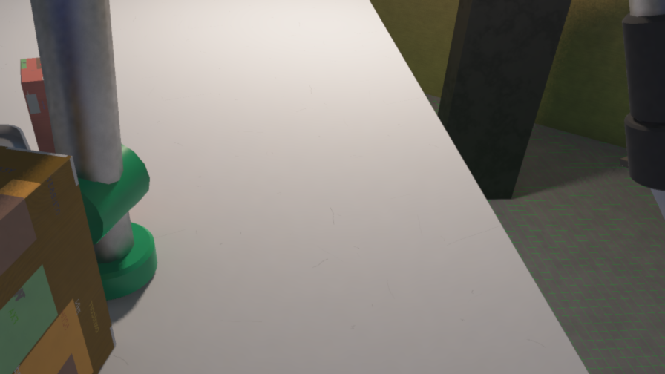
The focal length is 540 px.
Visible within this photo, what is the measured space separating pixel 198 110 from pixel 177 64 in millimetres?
217

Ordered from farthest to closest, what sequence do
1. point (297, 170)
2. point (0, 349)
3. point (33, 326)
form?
point (297, 170)
point (33, 326)
point (0, 349)

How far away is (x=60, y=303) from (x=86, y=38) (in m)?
0.20

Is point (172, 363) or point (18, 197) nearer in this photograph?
point (18, 197)

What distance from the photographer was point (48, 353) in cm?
39.1

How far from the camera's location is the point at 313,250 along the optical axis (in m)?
0.63

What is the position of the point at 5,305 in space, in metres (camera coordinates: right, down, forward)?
(-0.204, 0.074, 0.337)

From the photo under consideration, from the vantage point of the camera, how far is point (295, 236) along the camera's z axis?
2.116 ft

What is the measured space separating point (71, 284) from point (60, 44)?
181 millimetres

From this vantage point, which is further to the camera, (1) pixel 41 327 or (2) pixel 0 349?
(1) pixel 41 327

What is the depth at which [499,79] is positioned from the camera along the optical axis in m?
1.82

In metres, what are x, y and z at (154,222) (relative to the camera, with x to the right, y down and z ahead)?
(-0.214, 0.043, 0.648)

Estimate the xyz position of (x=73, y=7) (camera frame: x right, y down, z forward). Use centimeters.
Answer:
(-18.9, -13.1, 39.3)

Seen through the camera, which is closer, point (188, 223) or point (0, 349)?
point (0, 349)

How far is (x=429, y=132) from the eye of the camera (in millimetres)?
894

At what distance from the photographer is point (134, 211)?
0.66 meters

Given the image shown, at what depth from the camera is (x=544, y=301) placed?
0.58 metres

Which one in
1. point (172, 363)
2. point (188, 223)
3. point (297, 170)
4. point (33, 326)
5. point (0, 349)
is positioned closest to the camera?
point (0, 349)

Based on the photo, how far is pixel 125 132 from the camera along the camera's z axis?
0.83m

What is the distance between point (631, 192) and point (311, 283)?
207.5cm

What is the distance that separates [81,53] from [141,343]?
26.2cm

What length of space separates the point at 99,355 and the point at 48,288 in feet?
0.38

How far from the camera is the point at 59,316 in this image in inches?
15.63
